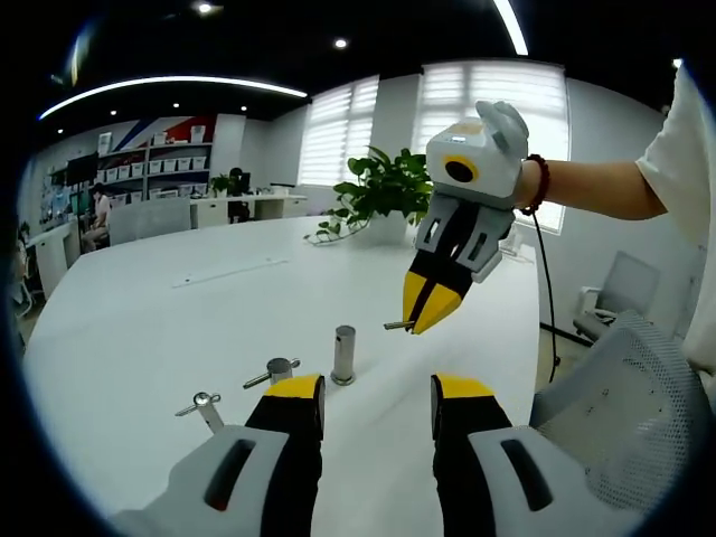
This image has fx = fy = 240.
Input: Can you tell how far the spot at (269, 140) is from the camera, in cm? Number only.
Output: 437.4
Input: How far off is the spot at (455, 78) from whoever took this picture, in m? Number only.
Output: 1.873
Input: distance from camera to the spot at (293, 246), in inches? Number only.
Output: 27.2
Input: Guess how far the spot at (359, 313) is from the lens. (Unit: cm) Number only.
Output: 37.6
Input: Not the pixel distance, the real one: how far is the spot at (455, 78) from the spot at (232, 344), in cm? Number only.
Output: 300.2
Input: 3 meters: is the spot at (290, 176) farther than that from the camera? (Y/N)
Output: Y
